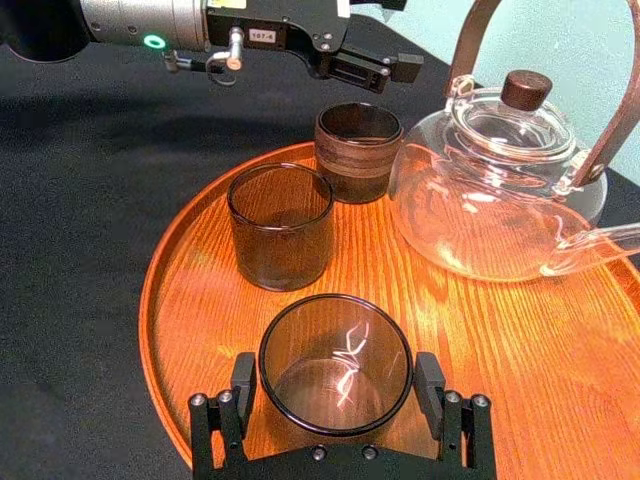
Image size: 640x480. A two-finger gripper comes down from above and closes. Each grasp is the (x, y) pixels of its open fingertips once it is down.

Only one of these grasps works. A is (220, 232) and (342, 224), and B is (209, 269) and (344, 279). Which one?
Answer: A

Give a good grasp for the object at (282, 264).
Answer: [[215, 232], [346, 225]]

